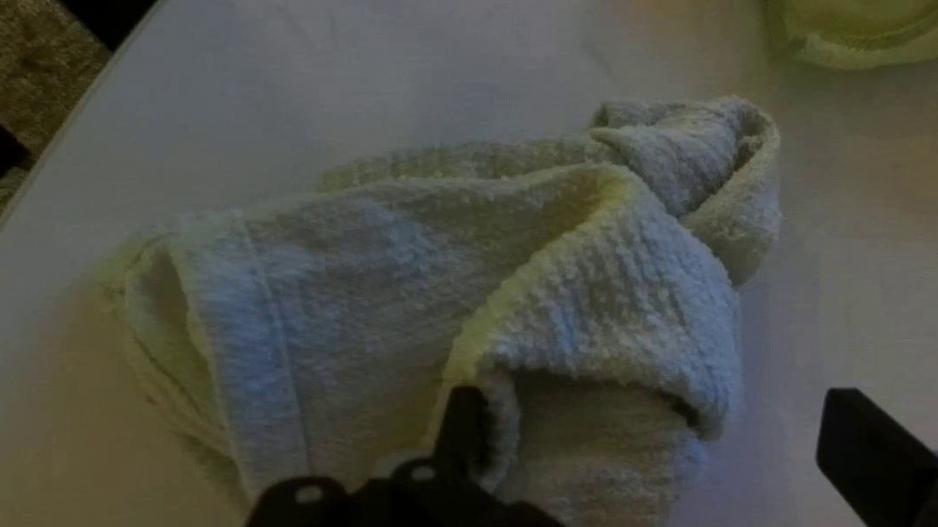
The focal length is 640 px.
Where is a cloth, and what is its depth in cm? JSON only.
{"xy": [363, 306], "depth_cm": 15.7}
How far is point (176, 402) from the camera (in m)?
0.170
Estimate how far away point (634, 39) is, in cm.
22.4
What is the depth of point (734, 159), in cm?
19.6
